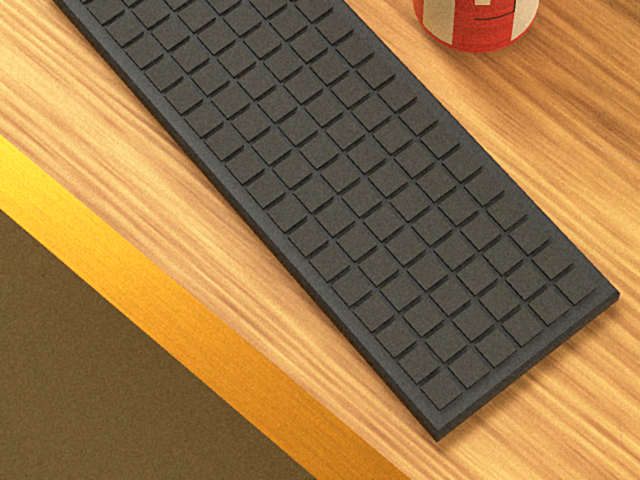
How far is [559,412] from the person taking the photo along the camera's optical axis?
1043 mm

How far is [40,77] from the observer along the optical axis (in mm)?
1135

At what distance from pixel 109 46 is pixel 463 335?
0.884ft

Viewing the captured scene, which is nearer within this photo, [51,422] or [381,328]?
[51,422]

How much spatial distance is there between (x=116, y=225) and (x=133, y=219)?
0.010 m

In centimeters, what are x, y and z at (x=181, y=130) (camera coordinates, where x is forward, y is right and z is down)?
(110.2, -7.9, -6.2)

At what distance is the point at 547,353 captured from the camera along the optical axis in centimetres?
105.1

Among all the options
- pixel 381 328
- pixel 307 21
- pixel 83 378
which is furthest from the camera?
pixel 307 21

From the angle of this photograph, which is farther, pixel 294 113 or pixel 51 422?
pixel 294 113

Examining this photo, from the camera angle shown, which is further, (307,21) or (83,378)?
(307,21)

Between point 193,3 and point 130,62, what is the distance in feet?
0.169

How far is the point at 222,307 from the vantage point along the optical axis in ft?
3.520

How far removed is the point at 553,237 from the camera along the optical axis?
1.070 m

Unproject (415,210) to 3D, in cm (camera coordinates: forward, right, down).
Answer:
(107.5, 5.3, -1.6)

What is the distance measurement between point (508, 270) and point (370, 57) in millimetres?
154

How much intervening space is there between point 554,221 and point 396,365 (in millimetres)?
128

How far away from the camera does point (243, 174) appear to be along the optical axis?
3.566ft

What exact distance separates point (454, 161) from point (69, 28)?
0.245 metres

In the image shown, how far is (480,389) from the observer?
103.5 cm

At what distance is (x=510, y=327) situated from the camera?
1046 millimetres

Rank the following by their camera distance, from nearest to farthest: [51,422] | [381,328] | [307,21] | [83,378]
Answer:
1. [83,378]
2. [51,422]
3. [381,328]
4. [307,21]

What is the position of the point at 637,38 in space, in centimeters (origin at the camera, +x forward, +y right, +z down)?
(113.6, 18.5, -11.8)

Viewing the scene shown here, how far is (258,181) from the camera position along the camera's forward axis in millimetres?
1085
